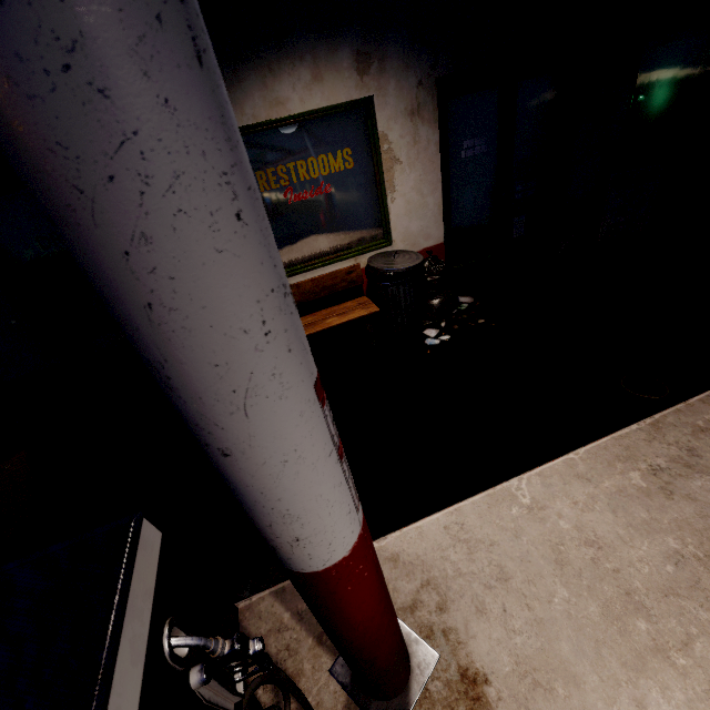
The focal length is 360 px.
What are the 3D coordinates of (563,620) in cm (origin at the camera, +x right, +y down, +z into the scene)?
(106, 136, 182)

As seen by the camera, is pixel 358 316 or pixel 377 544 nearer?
pixel 377 544

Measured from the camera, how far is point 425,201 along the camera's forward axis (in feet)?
14.5

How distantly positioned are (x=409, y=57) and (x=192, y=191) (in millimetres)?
4326

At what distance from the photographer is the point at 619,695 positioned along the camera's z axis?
157 centimetres

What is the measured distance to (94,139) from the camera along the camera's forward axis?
1.19ft

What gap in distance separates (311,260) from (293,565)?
12.8 feet

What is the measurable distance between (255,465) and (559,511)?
7.58 ft

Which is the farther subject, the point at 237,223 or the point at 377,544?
the point at 377,544

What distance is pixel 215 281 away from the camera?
474 mm

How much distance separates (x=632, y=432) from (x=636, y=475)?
393mm

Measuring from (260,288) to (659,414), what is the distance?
330cm

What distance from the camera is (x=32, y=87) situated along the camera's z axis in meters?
0.33

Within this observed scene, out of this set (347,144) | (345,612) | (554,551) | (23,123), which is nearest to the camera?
(23,123)

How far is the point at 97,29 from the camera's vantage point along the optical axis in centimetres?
33

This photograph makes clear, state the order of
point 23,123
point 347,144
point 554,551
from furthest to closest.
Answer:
point 347,144 > point 554,551 > point 23,123

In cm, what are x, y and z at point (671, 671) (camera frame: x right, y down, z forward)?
(143, 143, 160)

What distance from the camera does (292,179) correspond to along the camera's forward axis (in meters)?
3.87

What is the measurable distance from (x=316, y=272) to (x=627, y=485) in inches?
143

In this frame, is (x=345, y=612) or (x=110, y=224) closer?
(x=110, y=224)

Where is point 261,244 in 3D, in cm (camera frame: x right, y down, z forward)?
(-14, -16, 52)

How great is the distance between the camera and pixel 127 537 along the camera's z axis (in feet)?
3.02

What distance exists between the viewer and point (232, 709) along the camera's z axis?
3.50 feet
